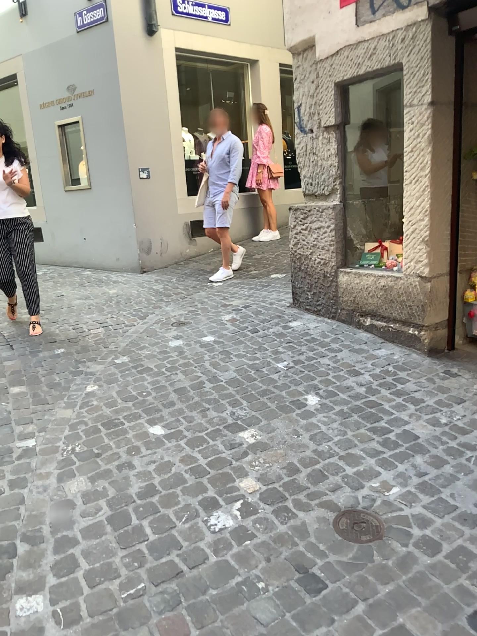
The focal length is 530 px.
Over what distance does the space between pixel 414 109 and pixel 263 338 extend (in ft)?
5.71

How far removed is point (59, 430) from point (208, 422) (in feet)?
2.48

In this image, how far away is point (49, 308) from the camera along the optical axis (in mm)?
4988

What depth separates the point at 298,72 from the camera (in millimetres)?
3783

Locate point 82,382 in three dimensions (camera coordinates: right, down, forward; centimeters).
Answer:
(-97, 41, 325)

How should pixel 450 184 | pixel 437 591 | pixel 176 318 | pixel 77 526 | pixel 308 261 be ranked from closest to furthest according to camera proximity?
pixel 437 591 → pixel 77 526 → pixel 450 184 → pixel 308 261 → pixel 176 318

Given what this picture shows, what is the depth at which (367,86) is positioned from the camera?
3.63m

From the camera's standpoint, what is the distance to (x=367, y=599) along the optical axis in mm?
1602

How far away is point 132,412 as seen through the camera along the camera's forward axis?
9.26 feet

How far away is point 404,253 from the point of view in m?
3.31

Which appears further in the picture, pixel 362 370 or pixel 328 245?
pixel 328 245

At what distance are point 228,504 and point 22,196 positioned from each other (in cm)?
322

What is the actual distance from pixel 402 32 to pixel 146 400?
8.45 feet

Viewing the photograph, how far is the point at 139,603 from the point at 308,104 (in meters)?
3.30

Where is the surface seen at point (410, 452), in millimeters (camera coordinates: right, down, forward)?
(751, 599, 2330)

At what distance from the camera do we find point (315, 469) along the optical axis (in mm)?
2252

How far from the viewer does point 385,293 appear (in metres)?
3.55

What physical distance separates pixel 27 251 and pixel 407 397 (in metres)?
3.16

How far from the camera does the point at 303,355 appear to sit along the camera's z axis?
3406 millimetres

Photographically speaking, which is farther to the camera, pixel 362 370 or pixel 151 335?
pixel 151 335

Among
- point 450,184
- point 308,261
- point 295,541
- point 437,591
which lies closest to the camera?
point 437,591

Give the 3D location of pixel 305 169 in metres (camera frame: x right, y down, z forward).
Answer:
(0.50, -1.11, 4.00)

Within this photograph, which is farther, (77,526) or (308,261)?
(308,261)
